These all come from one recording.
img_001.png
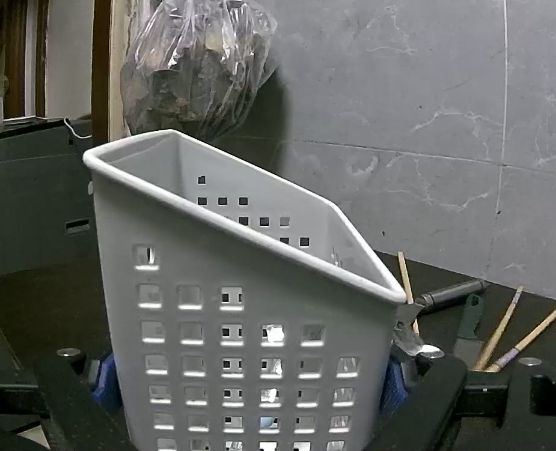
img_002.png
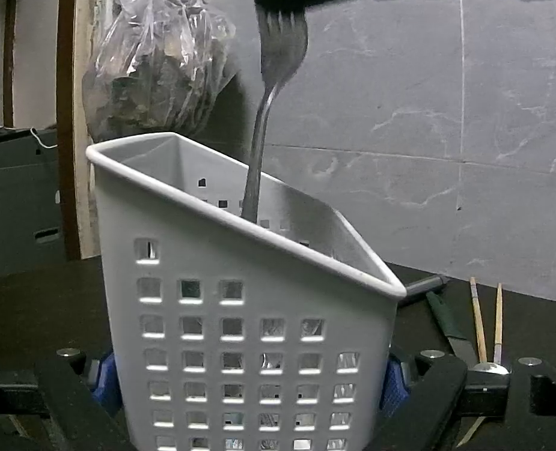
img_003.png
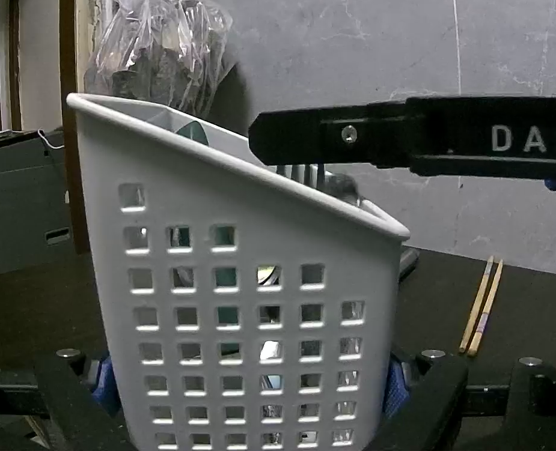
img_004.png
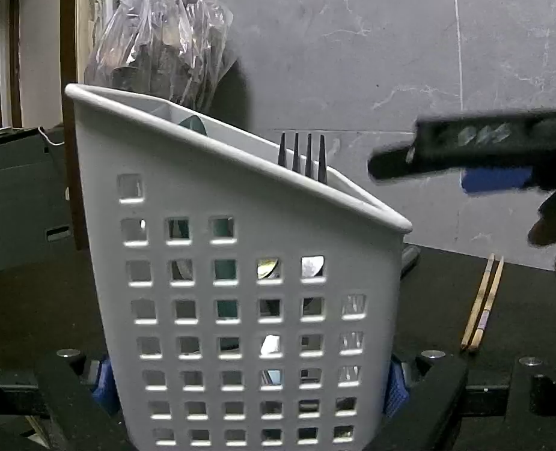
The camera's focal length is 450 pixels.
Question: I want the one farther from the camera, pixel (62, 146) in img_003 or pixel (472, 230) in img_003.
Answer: pixel (62, 146) in img_003

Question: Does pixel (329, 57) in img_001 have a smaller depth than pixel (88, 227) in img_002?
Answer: yes

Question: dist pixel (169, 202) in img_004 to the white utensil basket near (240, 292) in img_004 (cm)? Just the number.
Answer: 2.4

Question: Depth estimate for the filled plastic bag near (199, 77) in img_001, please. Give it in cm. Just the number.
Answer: 54.9

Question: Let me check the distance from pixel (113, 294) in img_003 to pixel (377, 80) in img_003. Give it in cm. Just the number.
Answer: 53.6

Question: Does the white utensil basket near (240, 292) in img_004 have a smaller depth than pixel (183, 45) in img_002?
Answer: yes

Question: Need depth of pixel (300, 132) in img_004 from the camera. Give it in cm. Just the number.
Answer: 66.0

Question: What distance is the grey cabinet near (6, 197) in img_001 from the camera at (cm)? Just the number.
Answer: 96.6

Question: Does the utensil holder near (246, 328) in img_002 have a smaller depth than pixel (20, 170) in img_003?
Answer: yes

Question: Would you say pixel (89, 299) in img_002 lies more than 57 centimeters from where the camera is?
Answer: no

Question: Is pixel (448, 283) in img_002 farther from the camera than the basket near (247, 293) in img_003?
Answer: yes

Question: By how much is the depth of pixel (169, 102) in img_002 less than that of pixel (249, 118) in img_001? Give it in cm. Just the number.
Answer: 19.6

